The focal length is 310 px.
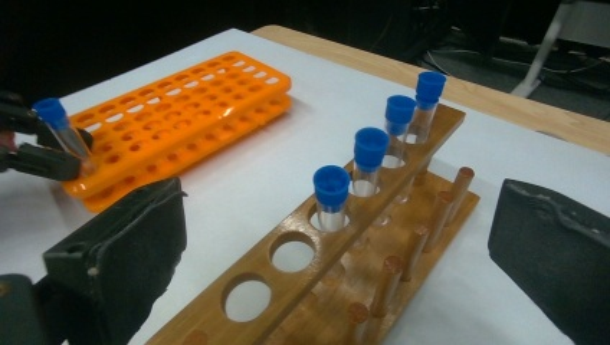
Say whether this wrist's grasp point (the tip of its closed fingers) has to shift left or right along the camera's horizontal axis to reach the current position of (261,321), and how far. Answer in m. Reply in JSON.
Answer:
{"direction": "left", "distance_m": 0.027}

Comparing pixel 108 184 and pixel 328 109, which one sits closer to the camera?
pixel 108 184

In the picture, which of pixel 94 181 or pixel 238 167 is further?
pixel 238 167

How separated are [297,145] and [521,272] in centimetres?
28.1

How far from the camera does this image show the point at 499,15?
1.38 metres

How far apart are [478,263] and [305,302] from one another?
13.4 cm

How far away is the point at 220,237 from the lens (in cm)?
26.7

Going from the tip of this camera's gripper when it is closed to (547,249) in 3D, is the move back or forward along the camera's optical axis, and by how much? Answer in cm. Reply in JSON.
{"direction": "back", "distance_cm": 4.2}

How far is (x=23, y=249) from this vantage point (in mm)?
272

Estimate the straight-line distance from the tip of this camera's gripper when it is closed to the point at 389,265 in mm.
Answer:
71

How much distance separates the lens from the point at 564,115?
1.264ft

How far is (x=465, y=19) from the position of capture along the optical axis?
67.55 inches

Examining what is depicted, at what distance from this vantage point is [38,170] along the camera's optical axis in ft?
0.79

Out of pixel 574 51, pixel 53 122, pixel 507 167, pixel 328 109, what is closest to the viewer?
pixel 53 122

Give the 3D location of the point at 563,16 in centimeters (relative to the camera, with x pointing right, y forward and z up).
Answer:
(104.2, 125.3, 62.8)

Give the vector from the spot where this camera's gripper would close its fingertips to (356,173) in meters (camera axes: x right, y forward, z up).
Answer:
(0.019, 0.055, 0.006)

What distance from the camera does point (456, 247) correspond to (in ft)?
0.80

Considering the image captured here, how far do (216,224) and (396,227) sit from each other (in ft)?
0.50

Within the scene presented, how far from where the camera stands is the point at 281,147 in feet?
1.14

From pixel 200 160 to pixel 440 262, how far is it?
25.3cm

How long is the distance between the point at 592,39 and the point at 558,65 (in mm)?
358

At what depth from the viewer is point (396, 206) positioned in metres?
0.26

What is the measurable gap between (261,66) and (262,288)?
26.4cm

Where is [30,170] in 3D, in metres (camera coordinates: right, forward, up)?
(-0.212, 0.240, 0.001)

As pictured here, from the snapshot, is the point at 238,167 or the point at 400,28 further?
the point at 400,28

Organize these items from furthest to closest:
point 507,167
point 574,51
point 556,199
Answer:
point 574,51
point 507,167
point 556,199

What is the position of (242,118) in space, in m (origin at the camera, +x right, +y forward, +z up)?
(-0.069, 0.349, 0.060)
